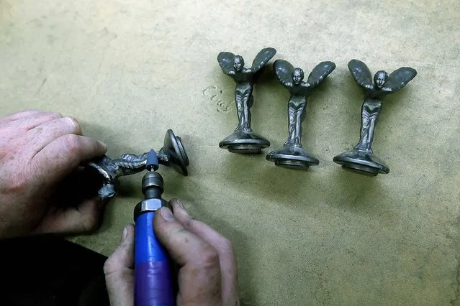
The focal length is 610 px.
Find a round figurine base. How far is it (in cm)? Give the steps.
Location: (361, 163)
Endpoints: (335, 156), (389, 169)
Size in pixels = √((389 - 335)² + (169 - 156)²) = 56 px
Physical size ≈ 4.5 cm
Depth = focal length × physical size / size in pixels = 610 × 4.5 / 56 = 49.0 cm
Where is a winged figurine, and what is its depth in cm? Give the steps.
Location: (371, 114)
Endpoints: (358, 172), (381, 71)
Size in pixels = √((381 - 358)² + (172 - 71)²) = 104 px
Physical size ≈ 8.9 cm
Depth = focal length × physical size / size in pixels = 610 × 8.9 / 104 = 52.2 cm
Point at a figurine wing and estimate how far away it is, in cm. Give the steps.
Location: (399, 79)
Endpoints: (384, 90), (414, 69)
Size in pixels = √((414 - 384)² + (90 - 69)²) = 37 px
Physical size ≈ 3.2 cm
Depth = focal length × physical size / size in pixels = 610 × 3.2 / 37 = 52.8 cm
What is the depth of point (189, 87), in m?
0.571
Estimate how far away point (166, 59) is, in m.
0.583
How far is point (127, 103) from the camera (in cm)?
57.1
